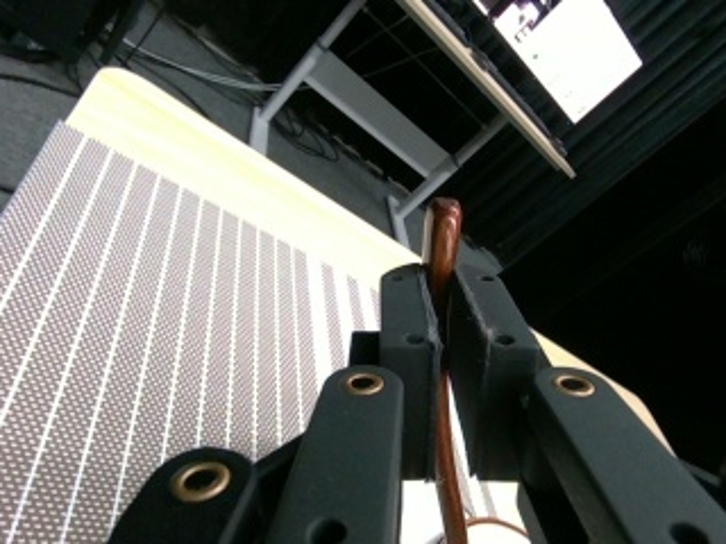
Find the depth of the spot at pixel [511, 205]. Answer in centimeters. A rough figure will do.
266
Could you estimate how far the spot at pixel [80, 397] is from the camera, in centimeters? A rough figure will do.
18
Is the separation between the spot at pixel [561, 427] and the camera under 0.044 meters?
No
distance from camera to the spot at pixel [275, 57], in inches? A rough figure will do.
82
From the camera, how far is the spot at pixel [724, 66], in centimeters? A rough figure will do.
216
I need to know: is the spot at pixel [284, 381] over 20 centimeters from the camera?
Yes
